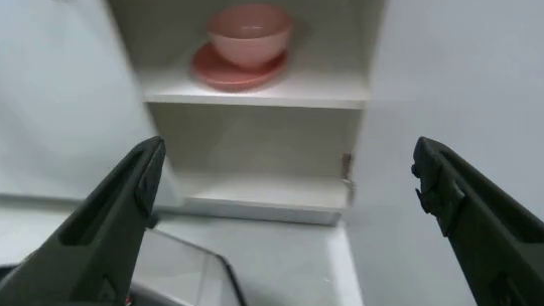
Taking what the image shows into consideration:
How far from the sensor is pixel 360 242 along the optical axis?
0.60m

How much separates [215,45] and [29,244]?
0.72m

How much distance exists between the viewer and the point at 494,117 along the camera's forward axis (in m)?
0.23

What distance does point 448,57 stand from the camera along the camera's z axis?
0.28 m

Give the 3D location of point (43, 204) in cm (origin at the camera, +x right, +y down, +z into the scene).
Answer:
(-62.7, 14.3, 90.4)

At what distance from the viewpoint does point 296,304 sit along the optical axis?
2.257ft

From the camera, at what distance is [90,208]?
0.275 ft

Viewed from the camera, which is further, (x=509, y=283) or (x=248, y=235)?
(x=248, y=235)

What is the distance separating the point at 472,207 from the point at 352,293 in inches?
26.65

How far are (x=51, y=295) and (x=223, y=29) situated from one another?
570mm

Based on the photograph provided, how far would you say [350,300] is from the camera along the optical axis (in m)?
0.69

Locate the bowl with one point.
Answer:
(249, 33)

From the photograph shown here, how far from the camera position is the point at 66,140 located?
0.61 meters

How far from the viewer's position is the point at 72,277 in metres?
0.07

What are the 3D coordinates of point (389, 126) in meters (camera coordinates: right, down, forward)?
(0.152, -0.034, 0.428)

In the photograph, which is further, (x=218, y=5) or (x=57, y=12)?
(x=218, y=5)

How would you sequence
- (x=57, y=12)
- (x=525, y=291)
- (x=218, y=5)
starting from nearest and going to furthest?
1. (x=525, y=291)
2. (x=57, y=12)
3. (x=218, y=5)

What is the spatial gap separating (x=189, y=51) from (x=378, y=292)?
0.53 meters
